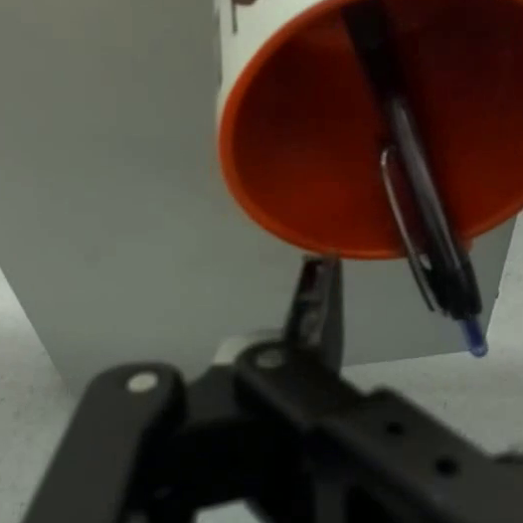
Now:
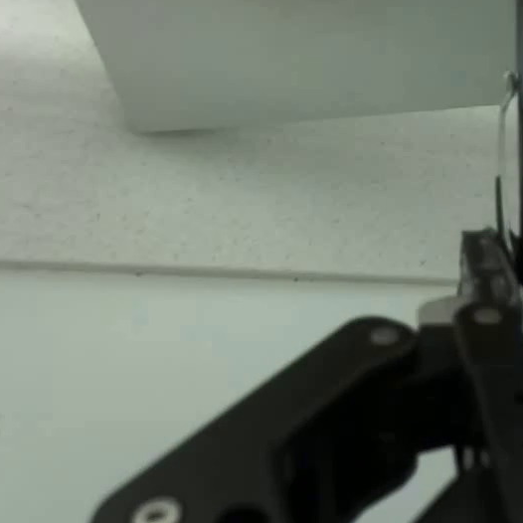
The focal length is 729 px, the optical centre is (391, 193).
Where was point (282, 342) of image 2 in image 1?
out of view
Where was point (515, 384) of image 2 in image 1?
on the gripper
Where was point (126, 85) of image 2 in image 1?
[64, 353]
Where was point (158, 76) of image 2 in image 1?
[99, 343]
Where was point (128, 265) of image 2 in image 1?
out of view
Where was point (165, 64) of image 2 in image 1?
[107, 331]
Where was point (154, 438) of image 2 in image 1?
out of view
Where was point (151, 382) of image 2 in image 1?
out of view
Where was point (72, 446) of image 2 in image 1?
out of view
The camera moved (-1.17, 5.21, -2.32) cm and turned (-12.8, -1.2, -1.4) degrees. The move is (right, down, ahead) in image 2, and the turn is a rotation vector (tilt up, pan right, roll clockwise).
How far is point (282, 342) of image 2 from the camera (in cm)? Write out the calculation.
In image 1: out of view, so can't triangulate
Depth by eye ≈ 42.9 cm
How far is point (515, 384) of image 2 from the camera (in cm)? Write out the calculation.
In image 1: it moves with the camera, so can't triangulate
Depth by eye ≈ 10.0 cm
